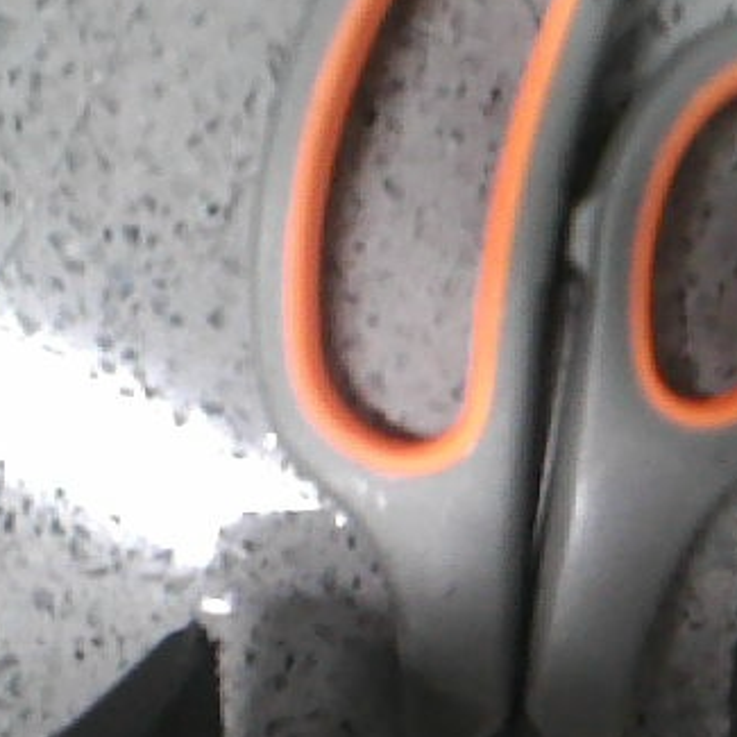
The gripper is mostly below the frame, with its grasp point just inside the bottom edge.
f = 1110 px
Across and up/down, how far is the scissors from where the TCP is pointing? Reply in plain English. 0.5 centimetres to the right and 0.6 centimetres up to line up with the scissors.
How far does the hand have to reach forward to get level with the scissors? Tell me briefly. Still 1.4 centimetres.
